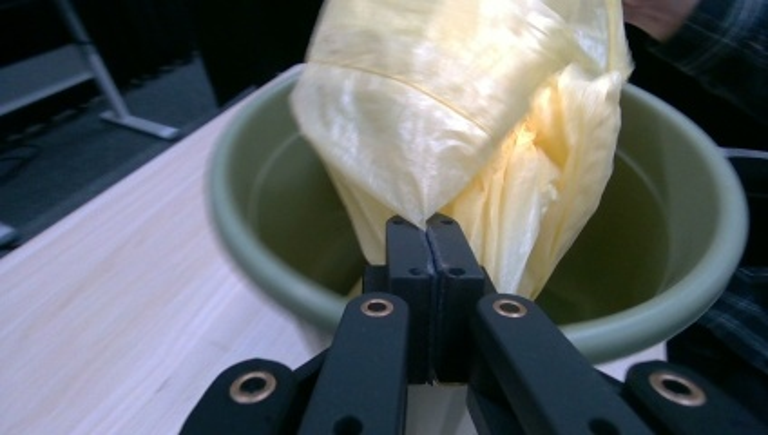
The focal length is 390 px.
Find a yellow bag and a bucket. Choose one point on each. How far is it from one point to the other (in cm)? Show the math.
Yellow bag: pixel (455, 96), depth: about 12.1 cm
Bucket: pixel (642, 276), depth: about 19.3 cm
Difference across the image: about 12.5 cm
Depth difference = 19.3 - 12.1 = 7.2 cm
Straight-line distance = sqrt(difference across the image^2 + depth difference^2) = sqrt(12.5^2 + 7.2^2) = 14.4 cm
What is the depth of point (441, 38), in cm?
13.1
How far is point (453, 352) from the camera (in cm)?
8.2
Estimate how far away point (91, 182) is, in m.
1.648
